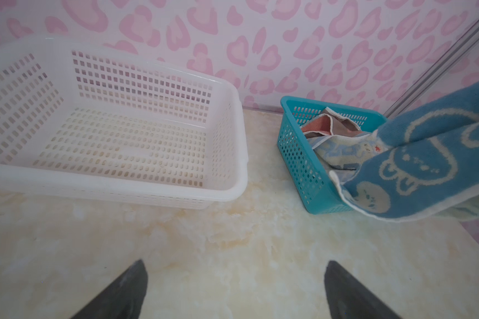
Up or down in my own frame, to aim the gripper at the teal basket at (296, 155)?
Down.
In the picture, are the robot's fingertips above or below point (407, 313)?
Above.
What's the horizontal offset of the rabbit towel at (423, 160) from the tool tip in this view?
Right: 23.4 centimeters.
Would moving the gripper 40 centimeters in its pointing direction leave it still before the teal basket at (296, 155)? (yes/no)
No.
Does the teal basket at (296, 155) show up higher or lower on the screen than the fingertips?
Higher.
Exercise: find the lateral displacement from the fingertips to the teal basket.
Right: 13.3 centimeters.
